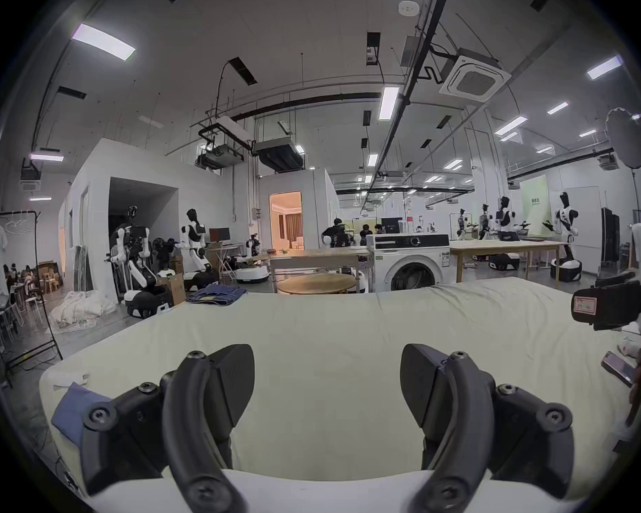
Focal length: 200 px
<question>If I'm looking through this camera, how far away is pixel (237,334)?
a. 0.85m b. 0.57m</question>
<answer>b</answer>
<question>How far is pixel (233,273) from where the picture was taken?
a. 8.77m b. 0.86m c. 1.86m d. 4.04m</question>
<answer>d</answer>
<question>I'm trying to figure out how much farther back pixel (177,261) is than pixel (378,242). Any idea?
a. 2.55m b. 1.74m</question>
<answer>a</answer>
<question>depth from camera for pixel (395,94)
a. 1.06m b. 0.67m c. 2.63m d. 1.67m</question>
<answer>c</answer>
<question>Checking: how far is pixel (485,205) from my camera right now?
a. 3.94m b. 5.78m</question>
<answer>a</answer>
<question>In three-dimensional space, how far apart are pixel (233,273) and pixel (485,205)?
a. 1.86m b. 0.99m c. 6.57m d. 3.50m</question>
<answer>c</answer>
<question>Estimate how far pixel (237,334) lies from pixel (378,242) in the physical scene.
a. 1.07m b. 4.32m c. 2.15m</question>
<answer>a</answer>
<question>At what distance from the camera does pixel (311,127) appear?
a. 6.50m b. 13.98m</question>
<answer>a</answer>
